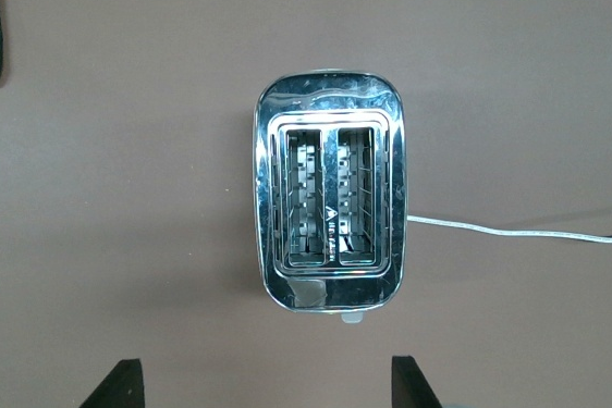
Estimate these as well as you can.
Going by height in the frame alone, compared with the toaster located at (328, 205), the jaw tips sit lower.
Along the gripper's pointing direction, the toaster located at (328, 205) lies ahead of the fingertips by 27.2 centimetres.
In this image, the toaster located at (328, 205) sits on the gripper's right.
